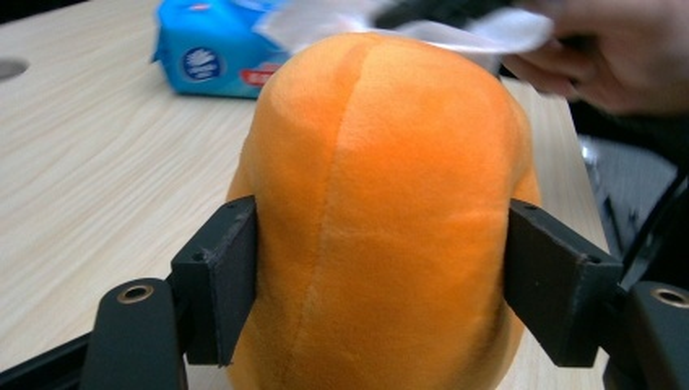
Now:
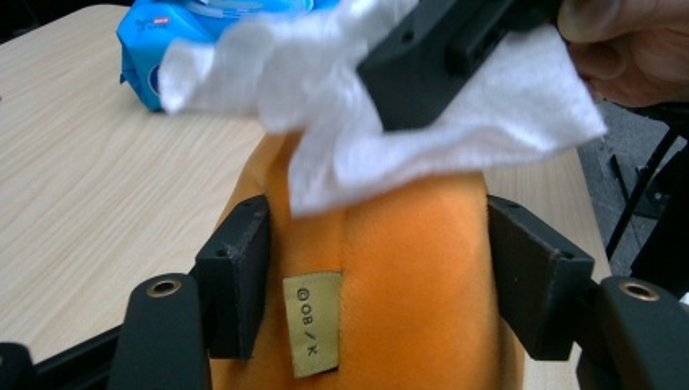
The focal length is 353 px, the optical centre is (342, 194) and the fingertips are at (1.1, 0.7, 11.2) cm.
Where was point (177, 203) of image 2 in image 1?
[197, 182]
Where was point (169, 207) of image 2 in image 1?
[188, 185]
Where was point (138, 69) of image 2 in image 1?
[172, 50]
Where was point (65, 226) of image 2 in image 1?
[80, 196]
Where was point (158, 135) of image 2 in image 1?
[182, 116]
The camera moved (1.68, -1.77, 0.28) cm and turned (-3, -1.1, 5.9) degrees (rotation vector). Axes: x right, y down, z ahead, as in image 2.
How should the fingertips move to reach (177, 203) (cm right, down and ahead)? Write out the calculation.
Same point in image 1: (197, 182)
Lens distortion: small
With the camera's turn undone = (197, 182) rotated by (3, 1.1, -5.9) degrees = (203, 178)
Parallax in x = 203 − 177 = 26 px
Pixels from centre = 203 − 342 = -139 px
Depth = (focal length × move right − pixels from centre × move ahead) / parallax = (353 × 1.68 − (-139) × 0.28) / 26 = (593.04 − (-38.92)) / 26 = 631.96 / 26 = 24.3 cm
Right of the camera = (x − centre x) × depth / focal length = (177 − 342) × 24.3 / 353 = -11.4 cm
Down from the camera = (y − centre y) × depth / focal length = (203 − 194) × 24.3 / 353 = 0.6 cm
From the fingertips = (right, down, depth) − fingertips = (-11.4, 0.6, 24.3) − (1.1, 0.7, 11.2) = (-12.5, -0.1, 13.1) cm
Between the fingers? no
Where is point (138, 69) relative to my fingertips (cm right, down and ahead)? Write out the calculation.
Same point in image 1: (172, 50)
Lens distortion: small
With the camera's turn undone = (172, 50) rotated by (3, 1.1, -5.9) degrees = (162, 48)
Parallax in x = 162 − 138 = 24 px
Pixels from centre = 162 − 342 = -180 px
Depth = (focal length × move right − pixels from centre × move ahead) / parallax = (353 × 1.68 − (-180) × 0.28) / 24 = (593.04 − (-50.4)) / 24 = 643.44 / 24 = 26.8 cm
Right of the camera ≈ -15.7 cm
Down from the camera ≈ -9.6 cm
From the fingertips = (right, down, depth) − fingertips = (-15.7, -9.6, 26.8) − (1.1, 0.7, 11.2) = (-16.8, -10.3, 15.6) cm
Between the fingers? no
